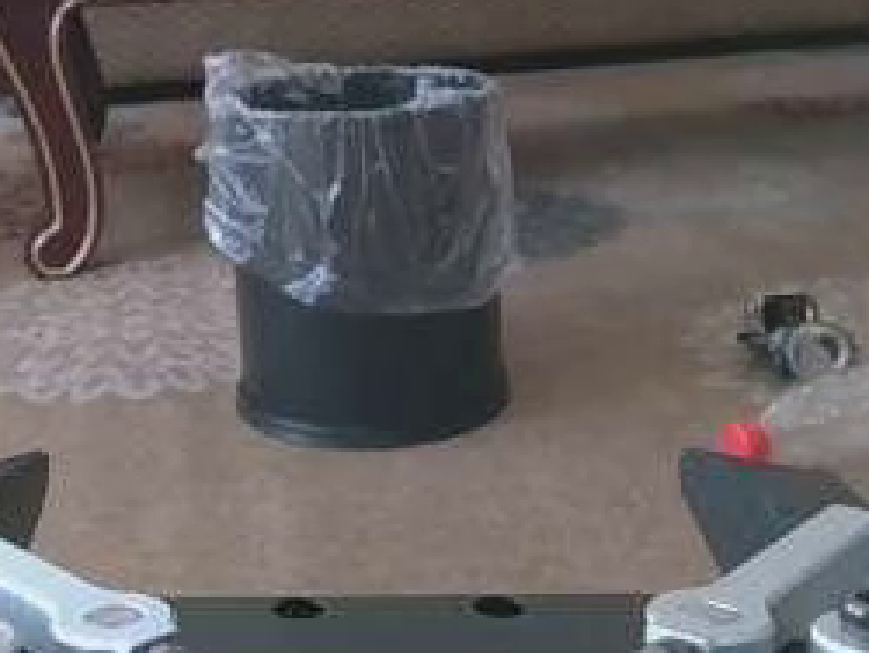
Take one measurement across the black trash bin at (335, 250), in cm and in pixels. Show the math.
Physical size ≈ 22.1 cm
Edges: (220, 250), (512, 250)
Size in the image = 512 - 220 = 292 px
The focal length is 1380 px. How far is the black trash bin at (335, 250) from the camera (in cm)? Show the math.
Depth = focal length * physical size / size in the image = 1380 * 22.1 / 292 = 104.4 cm
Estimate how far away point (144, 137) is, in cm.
232.8
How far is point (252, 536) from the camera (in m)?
0.906
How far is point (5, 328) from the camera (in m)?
1.376
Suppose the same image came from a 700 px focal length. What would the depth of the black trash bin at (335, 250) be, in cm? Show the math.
Depth = focal length * physical size / size in the image = 700 * 22.1 / 292 = 53.0 cm
